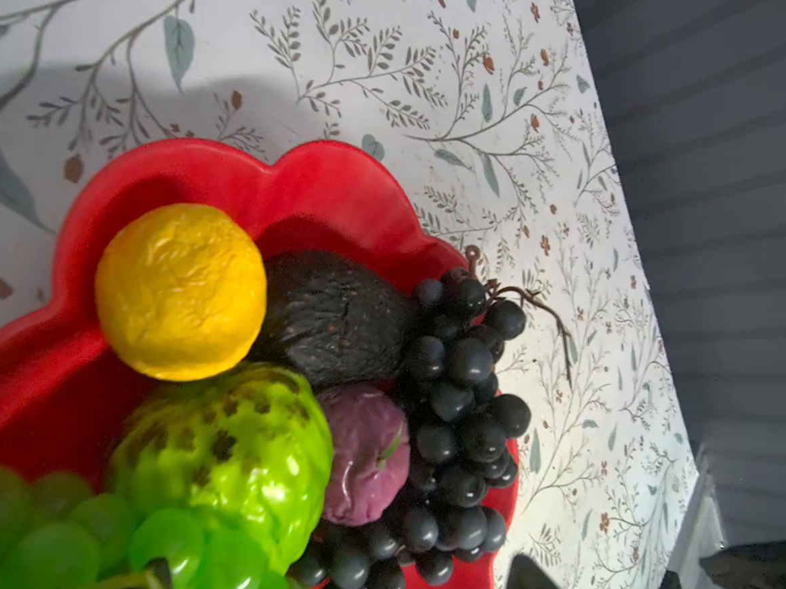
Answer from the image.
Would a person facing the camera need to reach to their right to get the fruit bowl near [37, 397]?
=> Yes.
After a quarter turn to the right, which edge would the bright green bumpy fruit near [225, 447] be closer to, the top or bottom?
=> Top.
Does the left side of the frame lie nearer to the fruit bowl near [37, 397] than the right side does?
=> Yes.
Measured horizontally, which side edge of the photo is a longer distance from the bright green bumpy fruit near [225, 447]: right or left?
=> Right.
